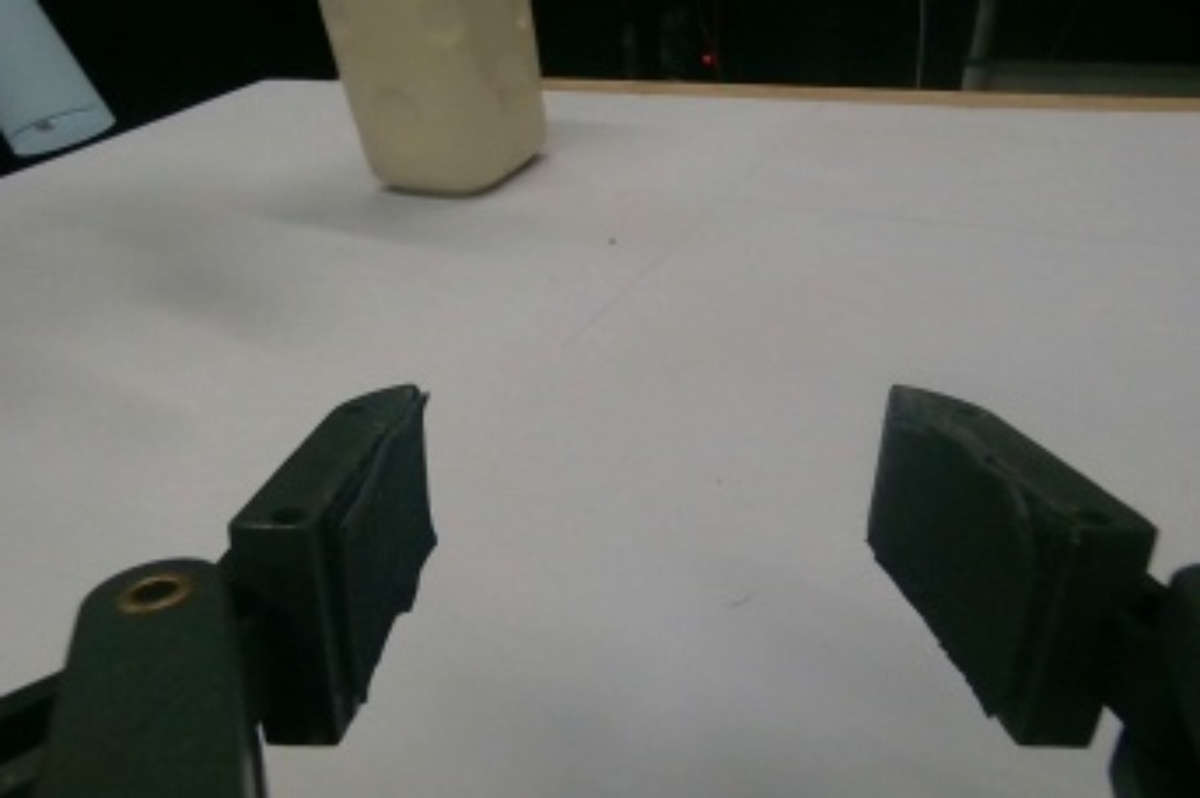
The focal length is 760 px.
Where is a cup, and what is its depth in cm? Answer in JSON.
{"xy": [435, 89], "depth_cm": 34.9}
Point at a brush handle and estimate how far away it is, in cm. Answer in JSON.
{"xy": [26, 68], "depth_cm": 22.4}
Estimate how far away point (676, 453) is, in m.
0.212
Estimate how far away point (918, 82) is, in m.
1.506
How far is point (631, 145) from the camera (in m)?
0.424
